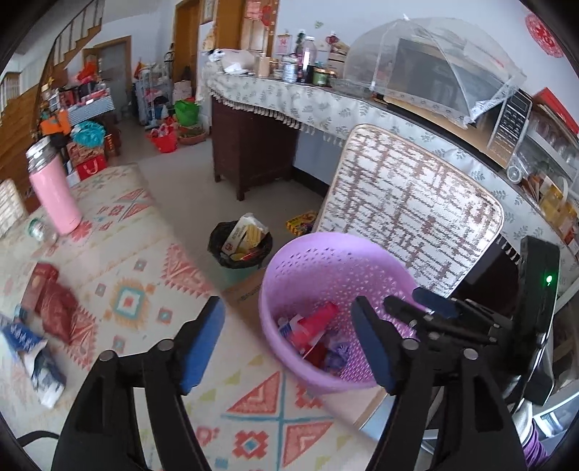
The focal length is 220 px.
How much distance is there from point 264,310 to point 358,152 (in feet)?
1.39

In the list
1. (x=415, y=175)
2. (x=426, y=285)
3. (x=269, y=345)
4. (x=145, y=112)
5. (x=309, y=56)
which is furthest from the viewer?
(x=145, y=112)

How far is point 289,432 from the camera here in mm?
150

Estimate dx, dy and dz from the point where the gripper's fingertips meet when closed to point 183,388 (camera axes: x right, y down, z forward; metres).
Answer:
(-0.038, 0.019, -0.069)

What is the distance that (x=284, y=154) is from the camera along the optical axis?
1.62 m

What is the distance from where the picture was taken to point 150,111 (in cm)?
264.6

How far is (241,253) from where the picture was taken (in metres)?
0.99

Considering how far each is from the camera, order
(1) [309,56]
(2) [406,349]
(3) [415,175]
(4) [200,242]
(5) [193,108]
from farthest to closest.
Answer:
1. (5) [193,108]
2. (4) [200,242]
3. (1) [309,56]
4. (3) [415,175]
5. (2) [406,349]

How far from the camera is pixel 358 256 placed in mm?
332

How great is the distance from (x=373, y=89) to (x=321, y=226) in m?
0.55

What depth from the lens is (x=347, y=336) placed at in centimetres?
39.4

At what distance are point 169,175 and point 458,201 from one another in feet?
6.83

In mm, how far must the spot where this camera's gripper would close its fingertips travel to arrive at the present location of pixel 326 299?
284

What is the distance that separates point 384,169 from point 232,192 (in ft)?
4.58

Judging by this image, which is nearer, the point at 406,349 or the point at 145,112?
the point at 406,349

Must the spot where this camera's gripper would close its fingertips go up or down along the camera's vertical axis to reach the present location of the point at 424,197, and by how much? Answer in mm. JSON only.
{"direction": "up", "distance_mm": 127}

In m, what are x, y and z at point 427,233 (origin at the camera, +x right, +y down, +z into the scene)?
(0.309, -0.016, 0.428)

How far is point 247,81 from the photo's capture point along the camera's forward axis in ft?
3.09

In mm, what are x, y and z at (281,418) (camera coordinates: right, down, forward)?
(-7, 166, 160)

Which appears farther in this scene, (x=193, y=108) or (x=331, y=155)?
(x=193, y=108)

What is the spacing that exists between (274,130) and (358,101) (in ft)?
2.83

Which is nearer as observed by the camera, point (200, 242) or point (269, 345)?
point (269, 345)

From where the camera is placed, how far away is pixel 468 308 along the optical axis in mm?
161

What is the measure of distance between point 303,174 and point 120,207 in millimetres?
1573

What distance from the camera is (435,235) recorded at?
415mm

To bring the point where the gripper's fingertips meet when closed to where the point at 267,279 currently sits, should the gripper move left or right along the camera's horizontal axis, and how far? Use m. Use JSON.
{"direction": "left", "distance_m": 0.023}

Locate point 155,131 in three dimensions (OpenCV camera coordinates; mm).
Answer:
(-1553, -1278, 2023)
